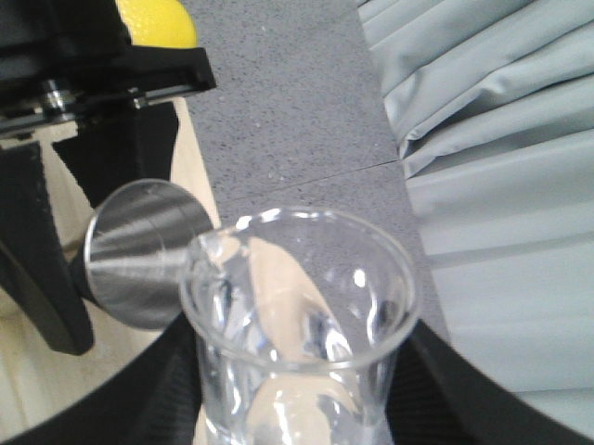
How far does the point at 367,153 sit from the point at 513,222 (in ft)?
0.630

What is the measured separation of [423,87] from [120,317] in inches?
19.50

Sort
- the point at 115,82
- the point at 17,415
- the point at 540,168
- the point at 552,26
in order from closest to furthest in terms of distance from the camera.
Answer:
the point at 115,82
the point at 17,415
the point at 552,26
the point at 540,168

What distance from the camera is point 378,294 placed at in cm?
12.6

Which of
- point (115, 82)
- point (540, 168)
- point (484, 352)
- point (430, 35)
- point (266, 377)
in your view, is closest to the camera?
point (266, 377)

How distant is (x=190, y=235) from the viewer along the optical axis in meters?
0.148

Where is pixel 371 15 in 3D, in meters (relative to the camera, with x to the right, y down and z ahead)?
(0.089, -0.248, 0.574)

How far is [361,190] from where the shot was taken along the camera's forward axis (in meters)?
0.504

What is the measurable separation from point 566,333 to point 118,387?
54.3 cm

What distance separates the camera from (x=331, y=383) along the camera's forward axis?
10.5cm

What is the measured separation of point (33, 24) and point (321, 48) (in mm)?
420

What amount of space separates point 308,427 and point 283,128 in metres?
0.339

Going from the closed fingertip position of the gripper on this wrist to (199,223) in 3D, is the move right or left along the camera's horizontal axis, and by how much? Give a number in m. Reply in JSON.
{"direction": "left", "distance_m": 0.034}

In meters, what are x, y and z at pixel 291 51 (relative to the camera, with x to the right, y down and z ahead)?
(-0.009, -0.162, 0.457)

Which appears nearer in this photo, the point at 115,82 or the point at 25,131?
the point at 25,131

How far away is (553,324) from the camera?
51.3 centimetres

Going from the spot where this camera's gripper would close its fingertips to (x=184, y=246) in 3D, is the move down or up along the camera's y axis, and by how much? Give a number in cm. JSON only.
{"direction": "up", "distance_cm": 2.1}

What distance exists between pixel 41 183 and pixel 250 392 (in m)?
0.078

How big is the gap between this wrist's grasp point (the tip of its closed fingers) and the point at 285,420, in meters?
0.020

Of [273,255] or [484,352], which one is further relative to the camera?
[484,352]

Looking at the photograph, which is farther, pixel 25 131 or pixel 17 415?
pixel 17 415

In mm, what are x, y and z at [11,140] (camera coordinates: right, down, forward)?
(-79, -20, 124)

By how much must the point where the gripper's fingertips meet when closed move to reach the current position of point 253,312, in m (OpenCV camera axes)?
(-0.014, -0.004, 0.009)

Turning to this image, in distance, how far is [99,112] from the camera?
0.154 m

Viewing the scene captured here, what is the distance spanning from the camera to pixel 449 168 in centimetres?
54.8

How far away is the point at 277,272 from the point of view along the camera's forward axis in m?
0.120

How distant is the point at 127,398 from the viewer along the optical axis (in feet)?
0.242
